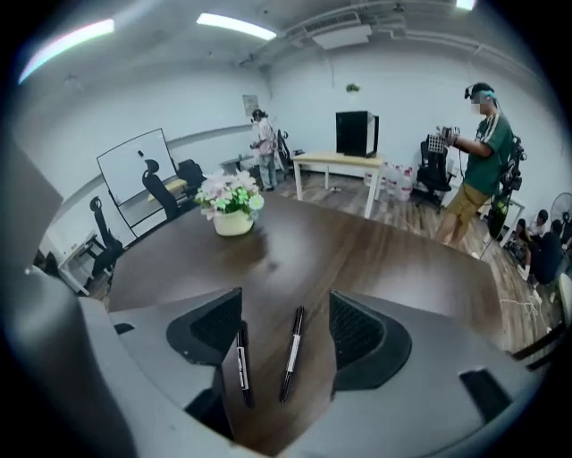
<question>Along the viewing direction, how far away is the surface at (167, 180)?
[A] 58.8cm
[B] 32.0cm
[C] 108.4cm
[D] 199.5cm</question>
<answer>D</answer>
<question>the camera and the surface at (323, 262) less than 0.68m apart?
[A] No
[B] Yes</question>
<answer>B</answer>
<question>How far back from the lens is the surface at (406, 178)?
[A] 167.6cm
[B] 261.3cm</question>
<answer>A</answer>
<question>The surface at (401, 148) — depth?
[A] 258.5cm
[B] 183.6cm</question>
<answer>B</answer>
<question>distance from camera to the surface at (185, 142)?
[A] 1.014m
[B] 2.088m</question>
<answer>B</answer>
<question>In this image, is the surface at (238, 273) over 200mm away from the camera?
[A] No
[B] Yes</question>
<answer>B</answer>
